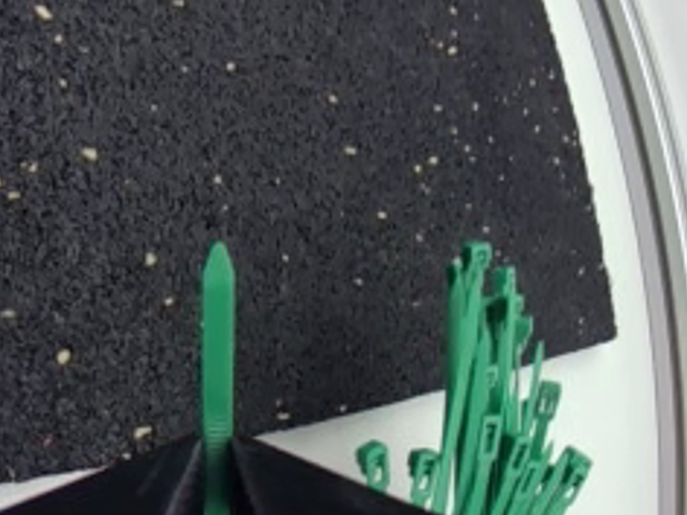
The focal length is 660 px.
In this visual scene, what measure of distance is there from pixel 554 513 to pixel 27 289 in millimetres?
200

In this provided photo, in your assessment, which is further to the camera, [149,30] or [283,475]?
[149,30]

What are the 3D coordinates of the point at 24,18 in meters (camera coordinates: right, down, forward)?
(-0.113, -0.089, 0.210)

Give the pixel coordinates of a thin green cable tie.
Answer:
(216,347)

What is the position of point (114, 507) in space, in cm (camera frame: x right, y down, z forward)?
(-2.3, 2.7, 6.3)

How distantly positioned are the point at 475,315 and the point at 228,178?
11.5cm

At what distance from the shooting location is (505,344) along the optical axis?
20.1 centimetres

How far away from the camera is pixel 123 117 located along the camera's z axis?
22.8cm

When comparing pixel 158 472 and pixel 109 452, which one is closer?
pixel 158 472

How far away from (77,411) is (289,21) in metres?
0.19

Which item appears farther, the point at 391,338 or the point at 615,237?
the point at 615,237

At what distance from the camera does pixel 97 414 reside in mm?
206

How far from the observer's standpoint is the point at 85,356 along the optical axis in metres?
0.21

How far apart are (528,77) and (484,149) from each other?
0.08 m

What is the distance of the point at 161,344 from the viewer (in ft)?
0.73

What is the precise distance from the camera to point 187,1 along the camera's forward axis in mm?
252

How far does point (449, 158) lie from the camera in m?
0.33

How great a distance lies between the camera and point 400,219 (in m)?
0.30
